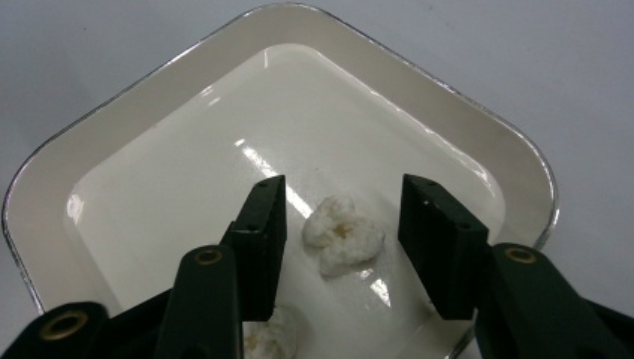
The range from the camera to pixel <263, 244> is 7 cm.
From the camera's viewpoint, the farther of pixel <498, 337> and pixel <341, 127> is pixel <341, 127>.
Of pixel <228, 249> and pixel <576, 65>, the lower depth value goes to pixel <228, 249>.
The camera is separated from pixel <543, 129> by 13 cm.
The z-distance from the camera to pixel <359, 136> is 13 cm.
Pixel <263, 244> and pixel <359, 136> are 8 cm apart.
